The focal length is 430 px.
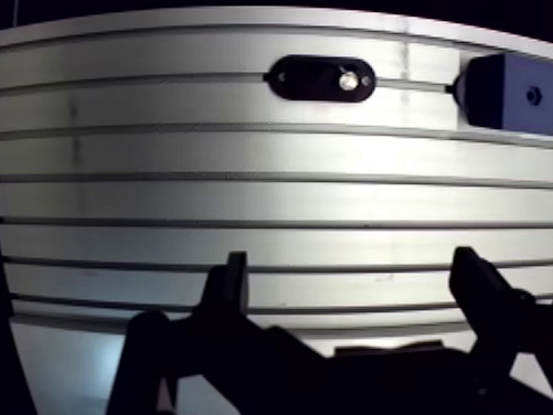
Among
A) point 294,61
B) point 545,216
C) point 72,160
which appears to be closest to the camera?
point 294,61

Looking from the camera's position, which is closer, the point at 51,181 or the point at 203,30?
the point at 203,30

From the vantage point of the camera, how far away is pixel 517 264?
0.47 metres

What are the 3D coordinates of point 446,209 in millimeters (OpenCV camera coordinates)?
(187, 2, 442)

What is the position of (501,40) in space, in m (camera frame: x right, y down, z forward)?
(0.251, -0.187, 0.398)

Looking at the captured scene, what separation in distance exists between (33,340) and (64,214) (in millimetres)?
175

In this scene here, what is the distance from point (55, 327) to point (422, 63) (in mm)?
513

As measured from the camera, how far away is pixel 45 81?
0.39 meters

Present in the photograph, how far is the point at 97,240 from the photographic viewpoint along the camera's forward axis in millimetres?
437

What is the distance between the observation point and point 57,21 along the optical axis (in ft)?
1.24

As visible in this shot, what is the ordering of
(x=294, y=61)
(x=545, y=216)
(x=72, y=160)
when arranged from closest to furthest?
(x=294, y=61), (x=72, y=160), (x=545, y=216)

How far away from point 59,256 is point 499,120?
489 mm

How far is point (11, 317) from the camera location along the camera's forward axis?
0.45 meters

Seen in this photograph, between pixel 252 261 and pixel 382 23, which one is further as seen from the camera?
pixel 252 261

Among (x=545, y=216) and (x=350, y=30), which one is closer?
(x=350, y=30)

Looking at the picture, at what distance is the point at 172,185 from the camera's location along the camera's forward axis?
1.397ft

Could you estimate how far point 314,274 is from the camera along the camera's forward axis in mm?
455

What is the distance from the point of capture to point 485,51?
0.41 meters

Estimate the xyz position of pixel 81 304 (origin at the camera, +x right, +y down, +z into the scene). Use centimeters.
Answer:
(-23.3, 11.5, 45.8)

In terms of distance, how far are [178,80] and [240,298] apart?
32.6 cm

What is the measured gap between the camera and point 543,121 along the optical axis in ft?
1.15

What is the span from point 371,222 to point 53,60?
1.268 ft

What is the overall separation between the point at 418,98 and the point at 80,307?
449 millimetres
